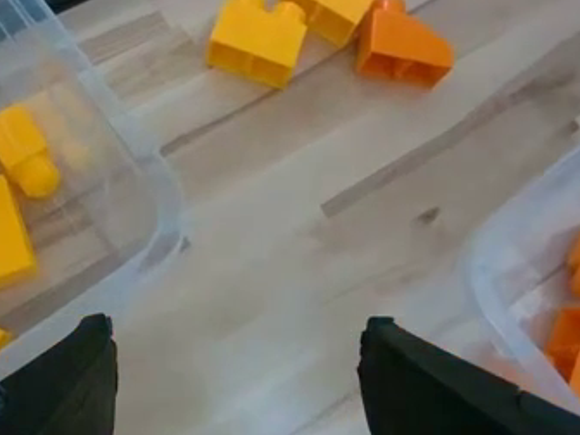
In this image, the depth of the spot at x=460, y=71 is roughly 47.9 centimeters.
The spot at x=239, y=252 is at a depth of 39.1 centimeters.
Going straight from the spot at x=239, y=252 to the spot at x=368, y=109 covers 15.4 centimeters.
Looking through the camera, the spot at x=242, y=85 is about 42.8 centimeters away.
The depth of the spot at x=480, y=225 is 44.3 centimeters.
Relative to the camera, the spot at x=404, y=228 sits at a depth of 42.7 centimeters.
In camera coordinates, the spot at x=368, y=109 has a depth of 44.9 centimeters.
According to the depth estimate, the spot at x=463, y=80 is 47.7 centimeters from the camera.
